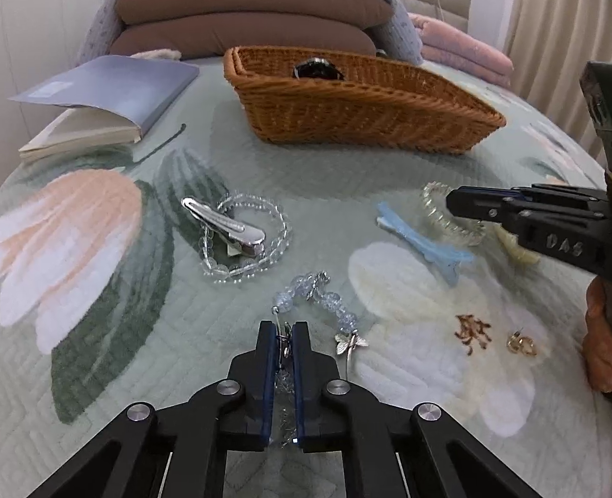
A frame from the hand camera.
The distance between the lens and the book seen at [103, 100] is 21 cm.
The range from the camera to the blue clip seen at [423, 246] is 18 cm.
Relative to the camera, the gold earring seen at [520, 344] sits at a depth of 13 cm.
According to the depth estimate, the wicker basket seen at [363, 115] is 22 cm from the camera.
